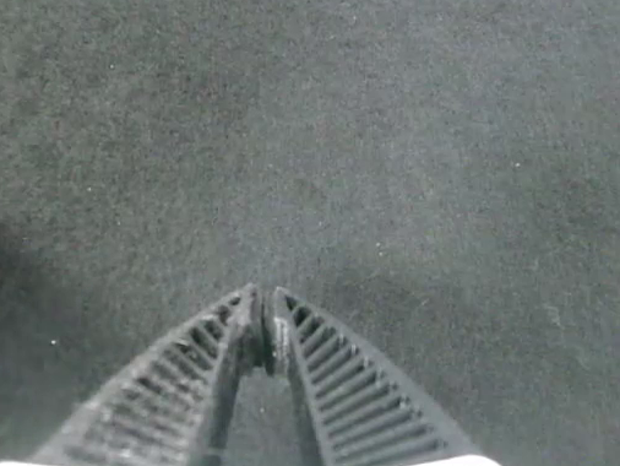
Question: depth of the spot at pixel x=430, y=201
Use m. Leave out the unit.
Answer: 0.180

Question: how much further is the spot at pixel x=490, y=102 than the spot at pixel x=49, y=372 from the cam
Use m. Leave out the unit.
Answer: 0.039

Question: Estimate how far from the lens the spot at pixel x=575, y=145 is. Use m. Leave out the unit.
Answer: 0.191

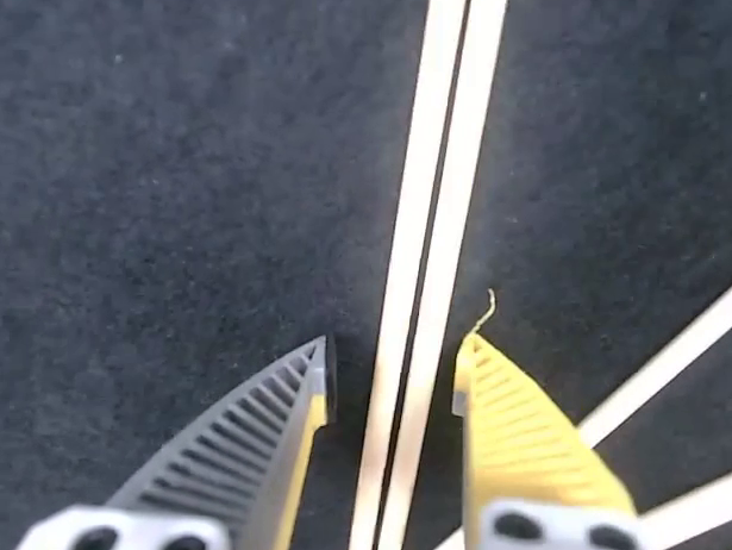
Question: depth of the spot at pixel x=544, y=88
Use m. Leave out the unit.
Answer: 0.104

Question: Estimate how far from the lens the spot at pixel x=212, y=252 is. Use m. Leave out the unit.
Answer: 0.123

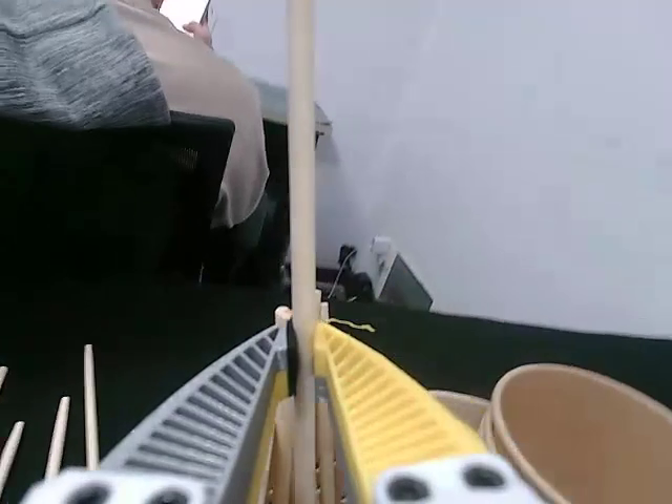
Question: depth of the spot at pixel x=570, y=59
Use m. Leave out the unit.
Answer: 0.921

Question: Estimate how far from the lens the spot at pixel x=469, y=65 is. Use m. Leave out the unit.
Answer: 1.201

